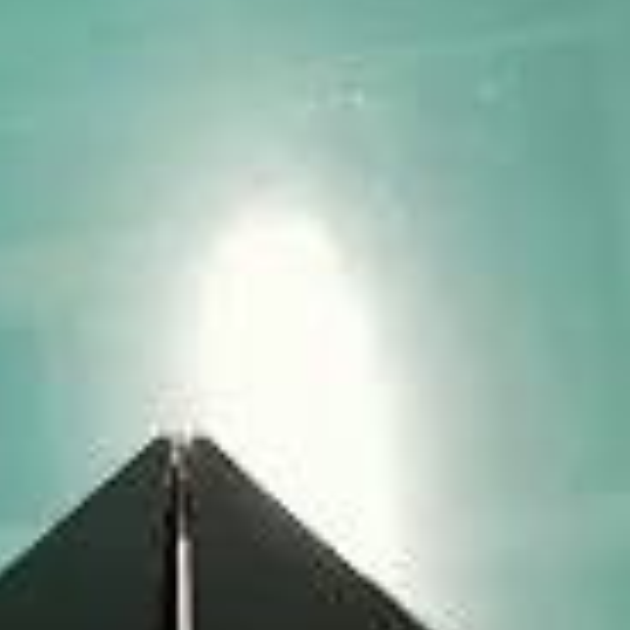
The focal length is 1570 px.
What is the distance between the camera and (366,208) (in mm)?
358

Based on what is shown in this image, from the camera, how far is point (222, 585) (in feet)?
0.45

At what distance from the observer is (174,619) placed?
5.27 inches

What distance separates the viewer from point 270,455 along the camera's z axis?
36.9 cm

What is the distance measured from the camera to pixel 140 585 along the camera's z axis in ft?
0.42
